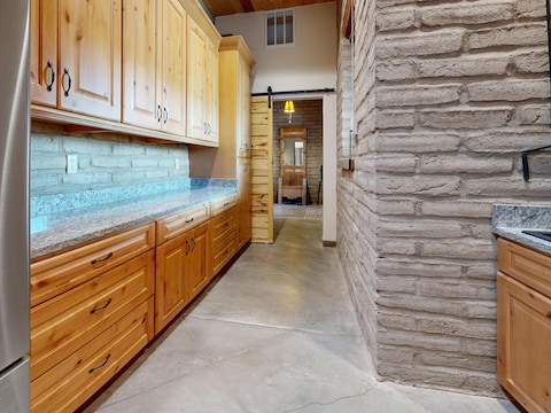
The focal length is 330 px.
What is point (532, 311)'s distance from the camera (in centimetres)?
134

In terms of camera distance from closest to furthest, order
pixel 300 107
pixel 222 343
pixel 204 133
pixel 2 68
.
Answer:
1. pixel 2 68
2. pixel 222 343
3. pixel 204 133
4. pixel 300 107

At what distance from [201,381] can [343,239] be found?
2.20 m

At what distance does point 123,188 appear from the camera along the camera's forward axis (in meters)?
2.48

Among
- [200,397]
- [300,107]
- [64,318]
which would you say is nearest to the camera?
[64,318]

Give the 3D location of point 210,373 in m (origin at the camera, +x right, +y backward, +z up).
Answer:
(-0.35, -1.74, -0.90)

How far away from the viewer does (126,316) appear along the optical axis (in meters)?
1.65

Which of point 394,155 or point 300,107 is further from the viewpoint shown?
point 300,107

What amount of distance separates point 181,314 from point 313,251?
2340mm

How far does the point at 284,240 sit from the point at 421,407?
3597 mm

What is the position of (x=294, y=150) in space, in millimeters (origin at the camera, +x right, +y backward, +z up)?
(573, -10384, 1763)

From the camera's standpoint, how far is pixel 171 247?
84.0 inches

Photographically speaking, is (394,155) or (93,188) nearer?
(394,155)

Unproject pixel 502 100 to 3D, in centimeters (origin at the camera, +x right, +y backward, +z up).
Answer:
(104, -156, 49)

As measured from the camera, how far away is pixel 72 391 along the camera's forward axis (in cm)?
130

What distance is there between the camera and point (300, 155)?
10347 mm

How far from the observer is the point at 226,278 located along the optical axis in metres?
3.31

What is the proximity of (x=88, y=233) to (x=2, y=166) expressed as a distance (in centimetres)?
71

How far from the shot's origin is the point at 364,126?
2007 millimetres

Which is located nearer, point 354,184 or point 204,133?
point 354,184

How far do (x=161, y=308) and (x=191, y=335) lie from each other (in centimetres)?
30

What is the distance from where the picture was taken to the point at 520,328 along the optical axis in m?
1.42

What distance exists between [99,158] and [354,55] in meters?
2.09
